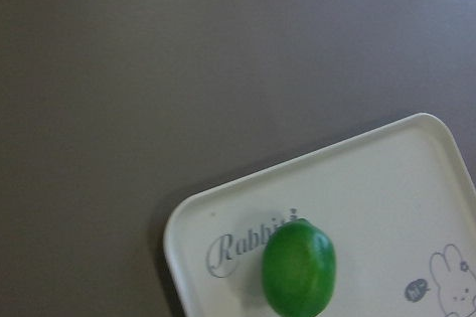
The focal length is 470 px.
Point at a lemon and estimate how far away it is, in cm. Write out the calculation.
Location: (298, 262)
Endpoints: (262, 272), (334, 272)
Span in pixels = 334 - 262 = 72 px
True span ≈ 4.9 cm
Depth = focal length × true span / span in pixels = 470 × 4.9 / 72 = 32.0 cm
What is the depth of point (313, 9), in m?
0.43
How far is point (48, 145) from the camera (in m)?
0.30
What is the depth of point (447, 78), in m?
0.47
